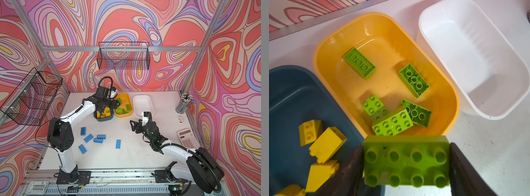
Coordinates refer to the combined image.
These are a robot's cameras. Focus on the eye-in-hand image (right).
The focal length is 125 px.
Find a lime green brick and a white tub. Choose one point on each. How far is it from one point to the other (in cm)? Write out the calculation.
Lime green brick: pixel (406, 152), depth ≈ 8.5 cm
White tub: pixel (474, 49), depth ≈ 32.9 cm
Difference across the image ≈ 22.4 cm
Depth difference = 32.9 − 8.5 = 24.4 cm
Total distance = √(difference across the image² + depth difference²) = √(22.4² + 24.4²) = 33.1 cm
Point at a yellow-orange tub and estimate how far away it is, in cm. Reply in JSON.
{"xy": [330, 49], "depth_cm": 23.0}
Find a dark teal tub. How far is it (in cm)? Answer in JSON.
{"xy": [279, 80], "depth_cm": 19.9}
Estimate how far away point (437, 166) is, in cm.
8.4
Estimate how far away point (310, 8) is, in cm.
29.3
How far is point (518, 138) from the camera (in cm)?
28.5
